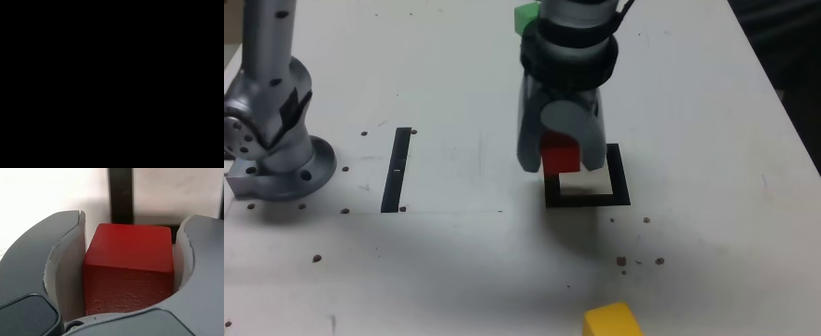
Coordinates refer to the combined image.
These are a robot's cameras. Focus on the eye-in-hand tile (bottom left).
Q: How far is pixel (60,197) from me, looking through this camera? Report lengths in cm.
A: Roughly 19.1 centimeters.
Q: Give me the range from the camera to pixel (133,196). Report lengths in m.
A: 0.188 meters, roughly.
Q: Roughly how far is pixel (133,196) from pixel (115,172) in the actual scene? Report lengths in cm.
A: About 2.3 centimeters apart.
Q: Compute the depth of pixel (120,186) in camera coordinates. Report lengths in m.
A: I'd estimate 0.184 meters.
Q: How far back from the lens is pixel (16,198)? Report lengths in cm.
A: I'd estimate 19.3 centimeters.
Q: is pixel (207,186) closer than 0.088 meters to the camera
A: No.
